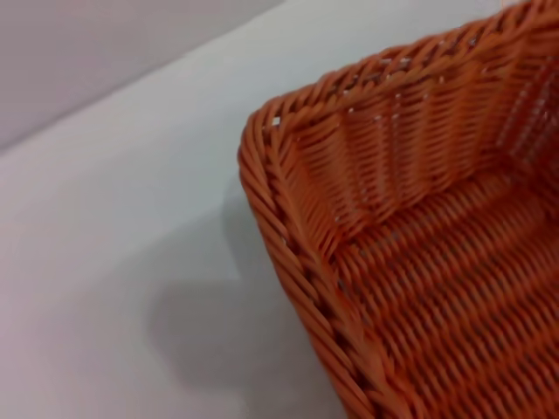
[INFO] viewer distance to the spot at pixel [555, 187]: 31.7 cm
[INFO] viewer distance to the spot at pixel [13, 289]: 32.0 cm
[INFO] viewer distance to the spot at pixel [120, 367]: 29.3 cm
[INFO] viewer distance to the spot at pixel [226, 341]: 29.5 cm
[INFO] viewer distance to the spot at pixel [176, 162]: 35.1 cm
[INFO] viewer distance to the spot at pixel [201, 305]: 30.6 cm
